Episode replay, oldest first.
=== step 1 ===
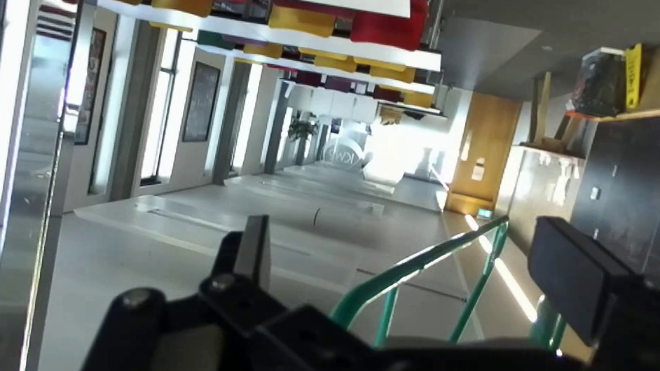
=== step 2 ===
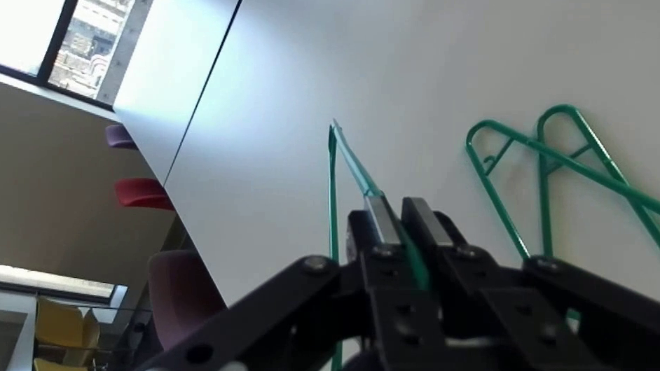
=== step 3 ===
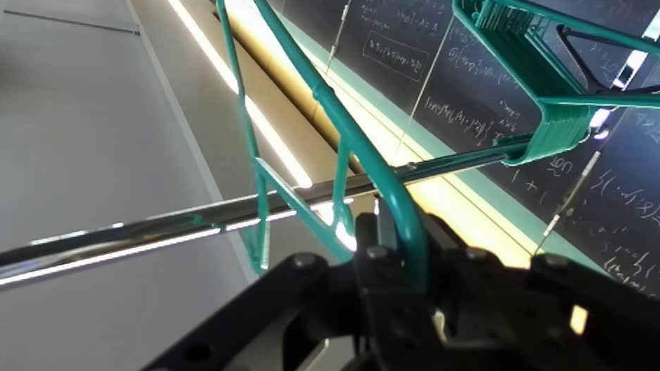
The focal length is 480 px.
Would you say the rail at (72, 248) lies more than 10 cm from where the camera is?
yep
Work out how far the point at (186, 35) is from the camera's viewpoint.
490 cm
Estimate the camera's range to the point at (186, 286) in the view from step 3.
212 cm
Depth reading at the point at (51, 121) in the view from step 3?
285 cm
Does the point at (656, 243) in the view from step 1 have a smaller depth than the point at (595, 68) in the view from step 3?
nope
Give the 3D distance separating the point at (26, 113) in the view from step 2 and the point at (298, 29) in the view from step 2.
268 cm
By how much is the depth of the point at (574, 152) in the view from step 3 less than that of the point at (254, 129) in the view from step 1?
539 cm
